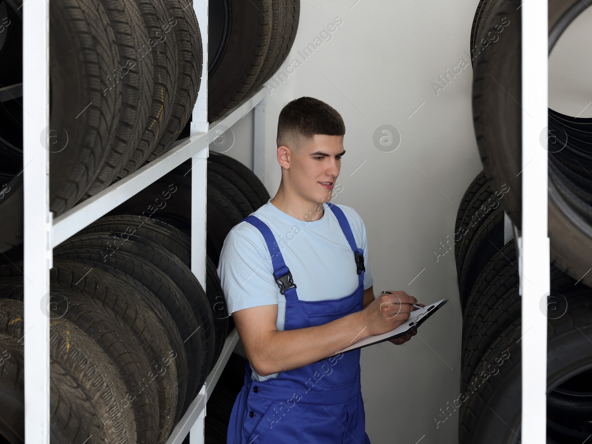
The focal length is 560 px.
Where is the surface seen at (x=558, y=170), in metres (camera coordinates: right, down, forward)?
(0.41, -0.08, 0.89)

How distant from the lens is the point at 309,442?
168 cm

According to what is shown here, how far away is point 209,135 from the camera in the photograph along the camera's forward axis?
178 centimetres

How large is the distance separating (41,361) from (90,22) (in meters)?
0.50

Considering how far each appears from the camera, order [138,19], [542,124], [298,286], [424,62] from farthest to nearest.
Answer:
[424,62] > [298,286] > [138,19] > [542,124]

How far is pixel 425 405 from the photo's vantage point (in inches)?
113

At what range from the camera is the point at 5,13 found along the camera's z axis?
219cm

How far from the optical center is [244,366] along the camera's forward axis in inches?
107

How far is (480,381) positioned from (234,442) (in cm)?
107

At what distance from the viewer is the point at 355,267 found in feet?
6.32

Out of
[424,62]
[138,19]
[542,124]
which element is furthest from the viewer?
[424,62]

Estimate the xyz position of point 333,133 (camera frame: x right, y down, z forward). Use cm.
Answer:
(13, -29, 188)

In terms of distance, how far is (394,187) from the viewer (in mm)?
2818

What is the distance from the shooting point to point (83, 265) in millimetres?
1197

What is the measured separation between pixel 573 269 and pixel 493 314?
394 millimetres

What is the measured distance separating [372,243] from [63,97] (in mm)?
2213

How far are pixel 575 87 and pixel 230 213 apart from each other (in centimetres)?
173

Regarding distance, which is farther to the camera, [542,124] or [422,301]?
[422,301]

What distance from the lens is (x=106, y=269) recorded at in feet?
4.09

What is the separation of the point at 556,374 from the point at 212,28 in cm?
175

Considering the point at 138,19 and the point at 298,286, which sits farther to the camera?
the point at 298,286

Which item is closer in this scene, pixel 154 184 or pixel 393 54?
pixel 154 184

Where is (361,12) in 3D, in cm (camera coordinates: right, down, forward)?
(31, -101, 272)
